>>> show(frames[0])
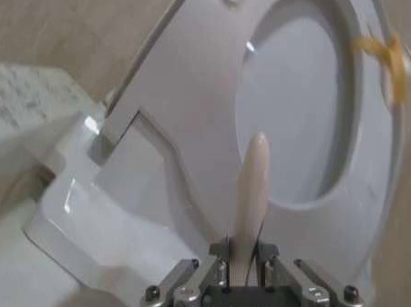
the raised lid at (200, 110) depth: 0.367 metres.
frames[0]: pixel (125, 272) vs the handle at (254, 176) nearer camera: The handle at (254, 176).
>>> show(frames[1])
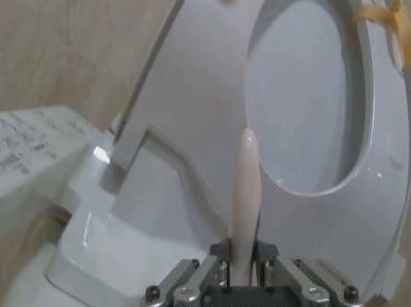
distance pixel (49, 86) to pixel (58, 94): 0.019 metres.
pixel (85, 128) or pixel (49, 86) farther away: Pixel (49, 86).
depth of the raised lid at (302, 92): 0.458 metres.
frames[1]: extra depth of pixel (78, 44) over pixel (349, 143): 0.207 metres.
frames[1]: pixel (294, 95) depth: 0.453 metres.
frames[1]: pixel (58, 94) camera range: 0.629 metres.
